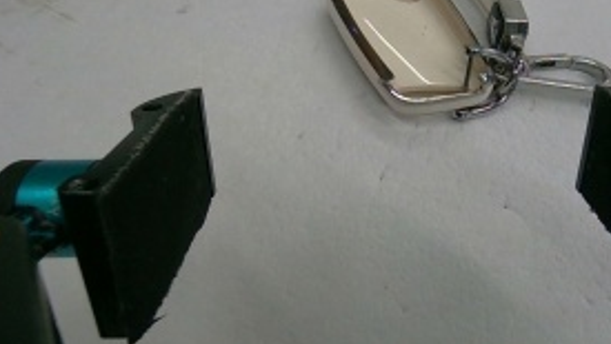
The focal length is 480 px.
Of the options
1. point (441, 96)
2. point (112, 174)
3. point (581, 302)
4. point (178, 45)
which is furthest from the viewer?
point (178, 45)

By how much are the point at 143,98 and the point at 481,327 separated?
12.4cm

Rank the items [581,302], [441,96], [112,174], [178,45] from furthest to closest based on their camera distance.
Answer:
[178,45]
[441,96]
[581,302]
[112,174]

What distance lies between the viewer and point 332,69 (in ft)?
0.552

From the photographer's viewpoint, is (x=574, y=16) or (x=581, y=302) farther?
(x=574, y=16)

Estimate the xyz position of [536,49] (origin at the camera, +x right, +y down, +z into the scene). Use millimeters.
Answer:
(87, -46, 171)

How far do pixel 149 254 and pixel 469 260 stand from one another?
8.4cm

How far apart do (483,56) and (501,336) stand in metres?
0.083

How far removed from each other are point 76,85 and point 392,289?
123 millimetres

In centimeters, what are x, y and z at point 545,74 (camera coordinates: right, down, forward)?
(8.7, -3.5, 16.5)

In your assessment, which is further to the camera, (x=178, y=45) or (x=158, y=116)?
(x=178, y=45)

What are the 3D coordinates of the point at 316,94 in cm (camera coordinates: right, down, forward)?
(0.4, -2.6, 16.2)

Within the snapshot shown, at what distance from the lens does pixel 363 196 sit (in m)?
0.141

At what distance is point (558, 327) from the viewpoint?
0.118m

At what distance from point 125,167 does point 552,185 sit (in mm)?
120

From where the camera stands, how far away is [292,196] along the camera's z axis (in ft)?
0.465

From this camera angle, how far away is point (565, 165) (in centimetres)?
14.3

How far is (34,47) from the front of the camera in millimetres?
178

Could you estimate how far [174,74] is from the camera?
0.169m

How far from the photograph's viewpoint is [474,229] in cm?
13.3

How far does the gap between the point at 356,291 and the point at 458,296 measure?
0.087ft

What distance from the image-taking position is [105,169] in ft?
0.250

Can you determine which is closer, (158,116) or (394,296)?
(158,116)
